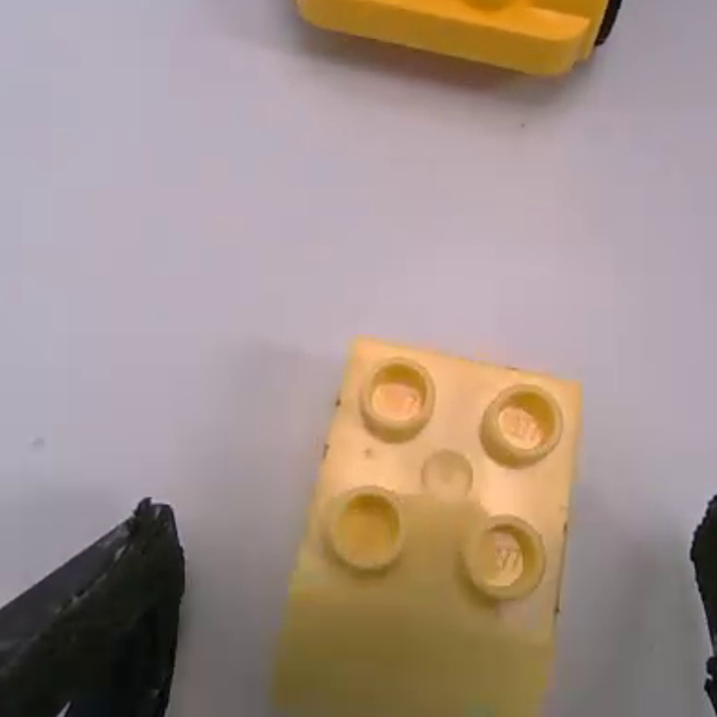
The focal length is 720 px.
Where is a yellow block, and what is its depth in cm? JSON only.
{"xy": [429, 562], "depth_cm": 8.5}
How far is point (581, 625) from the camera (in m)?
0.10
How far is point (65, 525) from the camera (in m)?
0.10
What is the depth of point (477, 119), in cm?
13.5
